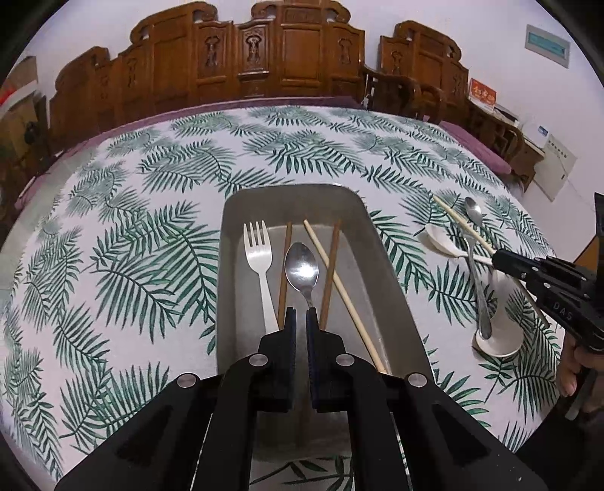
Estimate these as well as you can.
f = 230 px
Seen from the camera, the spot at (418, 250) lies at a depth of 10 in.
Seen from the camera, the spot at (257, 71) lies at a depth of 35 in.
Seen from the camera, the spot at (180, 87) lies at a depth of 34 in.
Seen from the camera, the spot at (281, 258) lies at a depth of 9 in.
Seen from the camera, the spot at (271, 95) lies at a depth of 39 in.
Seen from the camera, the spot at (331, 177) lies at a depth of 12 in.
Along the camera's viewing axis, the spot at (383, 342) is 7 in out.
From the spot at (281, 258) to the spot at (383, 342) it is 5 in.
